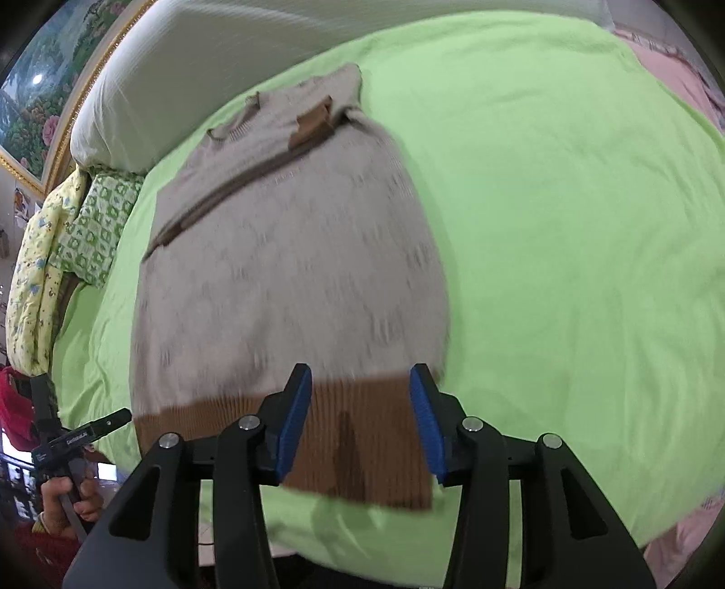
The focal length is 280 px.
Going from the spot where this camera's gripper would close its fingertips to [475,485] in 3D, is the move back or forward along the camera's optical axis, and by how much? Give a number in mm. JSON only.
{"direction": "back", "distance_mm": 78}

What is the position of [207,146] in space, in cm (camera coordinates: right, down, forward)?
(-29.6, -29.8, 42.0)

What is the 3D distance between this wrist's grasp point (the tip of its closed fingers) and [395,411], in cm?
4.0

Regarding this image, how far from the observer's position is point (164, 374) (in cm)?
25.7

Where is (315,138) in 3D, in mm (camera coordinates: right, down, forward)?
(-55, -197, 297)

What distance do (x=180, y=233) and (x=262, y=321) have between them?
0.26m

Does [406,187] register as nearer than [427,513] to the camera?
No

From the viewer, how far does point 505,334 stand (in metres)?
0.15

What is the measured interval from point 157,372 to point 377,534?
0.30 m

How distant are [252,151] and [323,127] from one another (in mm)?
123

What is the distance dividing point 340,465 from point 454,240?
6.52 inches

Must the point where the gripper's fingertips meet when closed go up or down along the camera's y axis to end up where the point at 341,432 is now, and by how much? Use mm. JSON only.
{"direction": "down", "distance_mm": 45}

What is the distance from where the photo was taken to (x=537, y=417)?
12.1 centimetres

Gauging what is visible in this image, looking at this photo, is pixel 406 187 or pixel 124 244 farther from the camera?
pixel 124 244

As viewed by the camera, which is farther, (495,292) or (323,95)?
(323,95)

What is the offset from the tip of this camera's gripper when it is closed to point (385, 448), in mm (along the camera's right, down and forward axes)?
(13, 49, 15)

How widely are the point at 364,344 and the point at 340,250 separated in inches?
3.18

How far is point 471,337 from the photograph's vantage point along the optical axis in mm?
155

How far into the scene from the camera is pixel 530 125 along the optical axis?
0.18 meters

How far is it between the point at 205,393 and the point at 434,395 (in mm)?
219

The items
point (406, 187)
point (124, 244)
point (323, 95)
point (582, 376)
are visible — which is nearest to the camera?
point (582, 376)

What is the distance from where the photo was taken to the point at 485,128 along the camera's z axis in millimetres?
203

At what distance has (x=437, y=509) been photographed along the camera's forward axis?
122mm

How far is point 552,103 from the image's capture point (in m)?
0.18

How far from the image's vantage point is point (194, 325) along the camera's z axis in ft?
0.86

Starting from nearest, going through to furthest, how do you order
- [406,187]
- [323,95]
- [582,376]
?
[582,376] < [406,187] < [323,95]

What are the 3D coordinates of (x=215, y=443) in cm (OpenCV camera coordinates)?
(-4.5, 4.4, 7.0)
